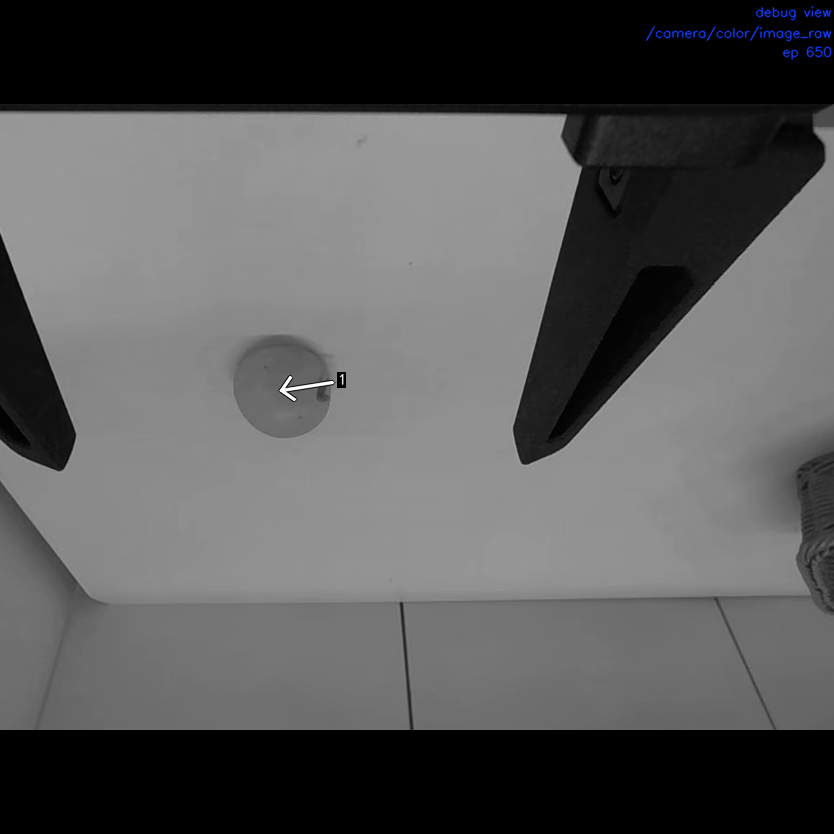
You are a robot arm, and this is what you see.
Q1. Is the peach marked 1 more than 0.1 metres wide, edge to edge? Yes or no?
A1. no

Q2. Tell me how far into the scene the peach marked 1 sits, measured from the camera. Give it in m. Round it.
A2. 0.39

